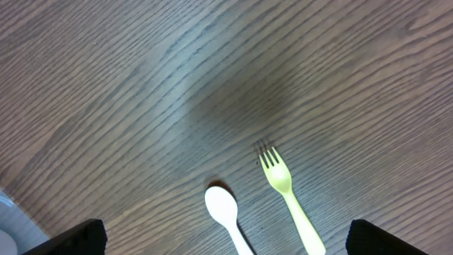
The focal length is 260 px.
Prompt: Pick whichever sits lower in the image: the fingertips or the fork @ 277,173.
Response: The fingertips

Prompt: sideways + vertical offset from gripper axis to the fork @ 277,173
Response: 2.4 in to the right, then 3.1 in down

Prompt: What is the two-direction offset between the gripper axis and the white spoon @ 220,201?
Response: 0.1 in to the left, then 4.4 in down

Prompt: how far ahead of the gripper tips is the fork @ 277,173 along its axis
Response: Approx. 6.7 in

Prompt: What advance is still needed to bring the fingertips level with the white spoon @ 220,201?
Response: Approx. 6.5 in

